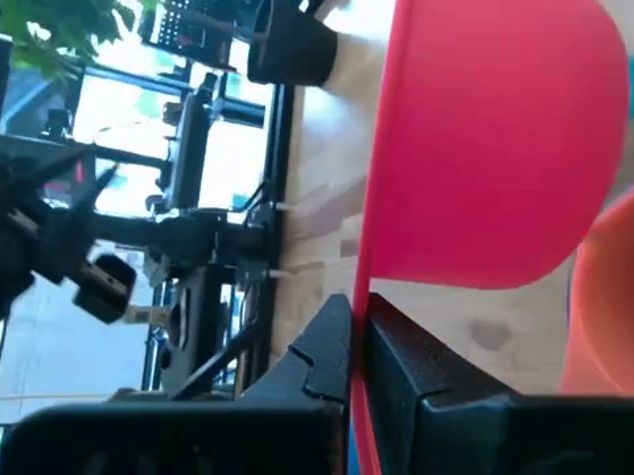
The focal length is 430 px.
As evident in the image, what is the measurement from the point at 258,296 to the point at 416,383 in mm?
639

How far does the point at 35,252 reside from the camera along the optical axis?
0.29 meters

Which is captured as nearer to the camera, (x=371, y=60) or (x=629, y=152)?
(x=629, y=152)

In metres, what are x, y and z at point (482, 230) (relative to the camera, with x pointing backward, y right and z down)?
(-0.099, 0.039, -0.002)

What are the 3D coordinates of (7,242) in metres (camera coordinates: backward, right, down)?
(-0.277, -0.203, 0.003)

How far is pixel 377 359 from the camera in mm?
82

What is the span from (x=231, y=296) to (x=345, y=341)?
1.01 m

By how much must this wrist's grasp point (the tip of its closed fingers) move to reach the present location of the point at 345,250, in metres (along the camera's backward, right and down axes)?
(-0.364, 0.021, -0.005)

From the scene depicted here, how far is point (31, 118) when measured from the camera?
3171mm

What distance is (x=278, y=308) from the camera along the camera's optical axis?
0.67 m

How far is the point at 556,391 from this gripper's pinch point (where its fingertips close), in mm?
173

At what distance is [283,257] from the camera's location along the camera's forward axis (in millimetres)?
672

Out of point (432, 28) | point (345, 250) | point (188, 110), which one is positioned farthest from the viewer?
point (188, 110)

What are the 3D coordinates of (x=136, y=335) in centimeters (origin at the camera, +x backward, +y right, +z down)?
(-297.9, -126.7, 69.2)

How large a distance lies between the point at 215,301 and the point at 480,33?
101.1cm

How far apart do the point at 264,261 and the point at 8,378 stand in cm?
280.9

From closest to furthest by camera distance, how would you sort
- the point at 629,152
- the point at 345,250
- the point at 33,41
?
the point at 629,152
the point at 345,250
the point at 33,41

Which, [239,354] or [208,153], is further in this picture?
[208,153]

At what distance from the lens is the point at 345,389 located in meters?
0.06

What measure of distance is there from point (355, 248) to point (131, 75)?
3.74m

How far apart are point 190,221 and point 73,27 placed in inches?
11.09

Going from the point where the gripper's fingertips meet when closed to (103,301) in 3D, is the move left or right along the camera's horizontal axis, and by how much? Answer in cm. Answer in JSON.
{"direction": "left", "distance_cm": 17.4}

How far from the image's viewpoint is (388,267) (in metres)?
0.10

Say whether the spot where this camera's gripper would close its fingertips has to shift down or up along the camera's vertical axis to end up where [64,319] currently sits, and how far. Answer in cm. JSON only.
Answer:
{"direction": "down", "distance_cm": 53.0}

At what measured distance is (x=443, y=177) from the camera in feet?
0.30

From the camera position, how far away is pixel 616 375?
144 millimetres

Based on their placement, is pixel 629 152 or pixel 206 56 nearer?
pixel 629 152
